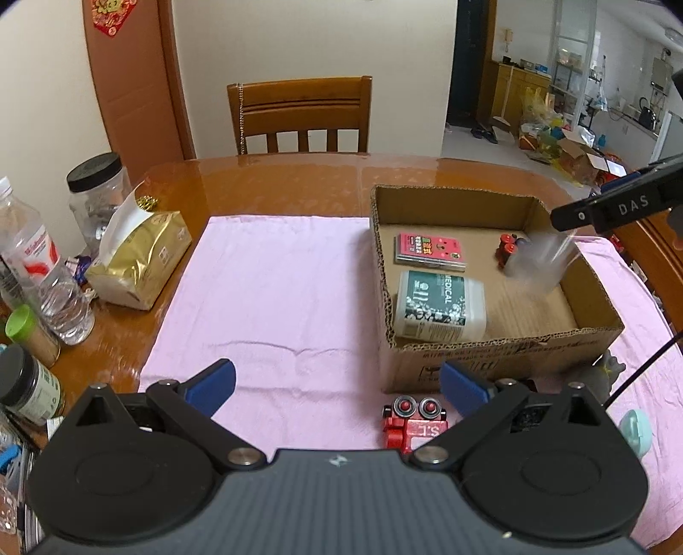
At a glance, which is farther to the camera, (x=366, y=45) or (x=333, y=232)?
(x=366, y=45)

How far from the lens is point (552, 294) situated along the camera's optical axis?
332 mm

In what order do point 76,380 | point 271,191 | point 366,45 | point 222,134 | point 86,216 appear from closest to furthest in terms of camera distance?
point 76,380
point 86,216
point 271,191
point 366,45
point 222,134

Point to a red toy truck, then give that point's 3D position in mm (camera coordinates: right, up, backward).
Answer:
(414, 423), at (60, -106, -228)

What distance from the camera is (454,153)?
8.208 feet

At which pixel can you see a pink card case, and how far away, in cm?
(429, 252), 37.0 cm

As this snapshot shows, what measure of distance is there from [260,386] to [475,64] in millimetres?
4151

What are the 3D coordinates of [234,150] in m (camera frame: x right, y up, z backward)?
(-0.743, 0.984, -2.065)

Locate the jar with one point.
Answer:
(540,265)

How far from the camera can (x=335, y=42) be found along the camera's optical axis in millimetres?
1504

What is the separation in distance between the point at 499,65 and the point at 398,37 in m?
2.062

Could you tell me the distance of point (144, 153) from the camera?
1.459 metres

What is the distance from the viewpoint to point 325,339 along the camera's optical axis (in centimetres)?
31.5

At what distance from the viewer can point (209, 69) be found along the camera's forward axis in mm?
1587

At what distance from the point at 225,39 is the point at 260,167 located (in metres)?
1.654

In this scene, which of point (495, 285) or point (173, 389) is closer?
point (173, 389)

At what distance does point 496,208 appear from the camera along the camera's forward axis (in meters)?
0.407

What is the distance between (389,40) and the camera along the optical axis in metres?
1.483

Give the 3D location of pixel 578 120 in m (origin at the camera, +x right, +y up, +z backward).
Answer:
(2.866, 1.991, -2.575)

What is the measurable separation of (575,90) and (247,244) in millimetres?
4250

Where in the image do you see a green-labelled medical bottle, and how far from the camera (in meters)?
(440, 305), 0.270 meters

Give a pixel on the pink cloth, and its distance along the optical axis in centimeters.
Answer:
[273, 290], 36.0 centimeters

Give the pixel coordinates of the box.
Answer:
(491, 350)
